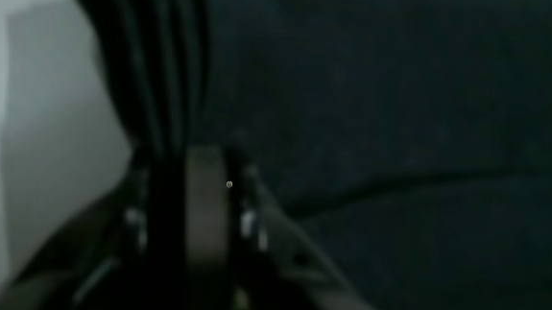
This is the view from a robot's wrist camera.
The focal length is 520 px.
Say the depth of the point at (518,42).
The point at (518,42) sits about 196 mm away.
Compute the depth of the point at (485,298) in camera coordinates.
I'd say 181 mm.
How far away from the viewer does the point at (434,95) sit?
Roughly 185 mm from the viewpoint.
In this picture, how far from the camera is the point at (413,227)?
The point at (413,227) sits about 175 mm away.
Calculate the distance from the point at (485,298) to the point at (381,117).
They're about 68 mm apart.
